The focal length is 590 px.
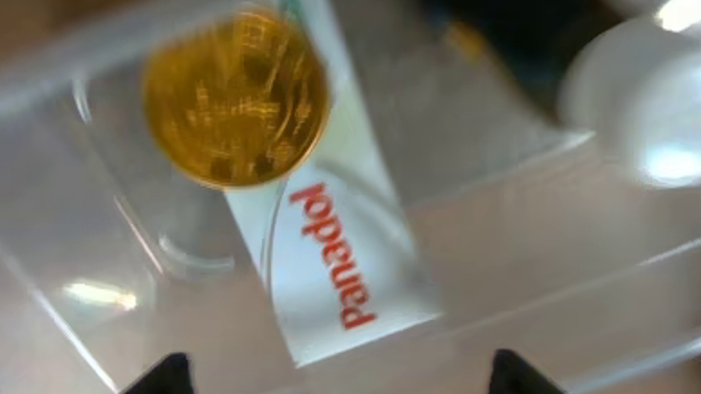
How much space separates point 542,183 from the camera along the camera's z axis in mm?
245

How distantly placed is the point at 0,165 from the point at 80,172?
0.027m

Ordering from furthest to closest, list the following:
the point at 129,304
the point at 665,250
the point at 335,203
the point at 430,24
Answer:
the point at 665,250
the point at 129,304
the point at 430,24
the point at 335,203

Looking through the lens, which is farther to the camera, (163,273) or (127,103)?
(163,273)

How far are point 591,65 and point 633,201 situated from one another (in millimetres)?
170

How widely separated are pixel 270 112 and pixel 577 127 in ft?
0.208

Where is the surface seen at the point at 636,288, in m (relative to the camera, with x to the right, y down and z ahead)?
(0.138, 0.044, 0.284)

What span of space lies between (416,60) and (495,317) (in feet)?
0.441

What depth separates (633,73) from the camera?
0.098 m

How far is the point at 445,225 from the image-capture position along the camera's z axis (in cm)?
24.9

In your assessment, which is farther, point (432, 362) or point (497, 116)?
point (432, 362)

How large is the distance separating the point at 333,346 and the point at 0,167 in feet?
0.451

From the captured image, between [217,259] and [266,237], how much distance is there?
0.079 metres

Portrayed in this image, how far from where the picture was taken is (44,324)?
24.7 centimetres

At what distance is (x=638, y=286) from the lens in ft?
0.929

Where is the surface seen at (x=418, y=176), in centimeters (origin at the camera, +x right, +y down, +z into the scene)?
(2.7, -0.8, 23.5)

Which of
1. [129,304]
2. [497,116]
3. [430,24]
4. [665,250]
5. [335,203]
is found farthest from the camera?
[665,250]

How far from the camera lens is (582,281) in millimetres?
276

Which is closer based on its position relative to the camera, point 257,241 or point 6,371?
point 257,241

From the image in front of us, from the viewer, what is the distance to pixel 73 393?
0.268 metres

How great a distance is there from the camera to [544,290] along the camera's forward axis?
0.275m

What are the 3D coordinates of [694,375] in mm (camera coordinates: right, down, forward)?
(188, 97, 324)

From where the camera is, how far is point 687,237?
0.889 ft
